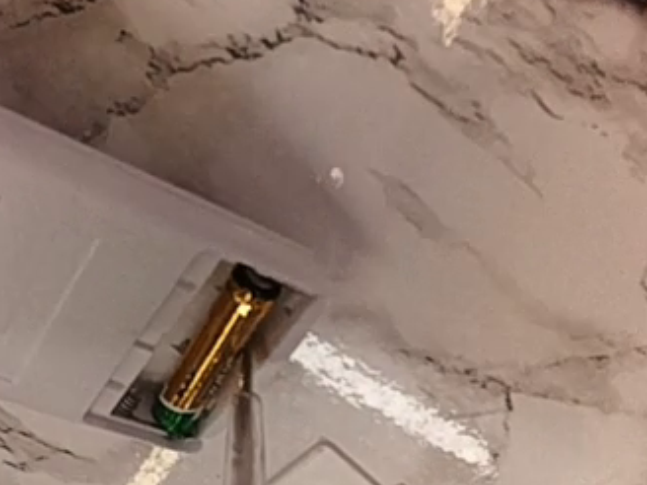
| the spot at (x=553, y=284) range from camera | 14 centimeters. |
| the spot at (x=204, y=127) distance from the spot at (x=442, y=251) | 6 centimeters. |
| farthest of the spot at (x=379, y=468) and the spot at (x=640, y=202) | The spot at (x=379, y=468). |
| the spot at (x=442, y=251) range from camera | 14 centimeters. |
| direct distance the spot at (x=261, y=346)–the spot at (x=379, y=468) | 4 centimeters. |
| measured distance the spot at (x=640, y=202) to the spot at (x=363, y=395) | 7 centimeters. |
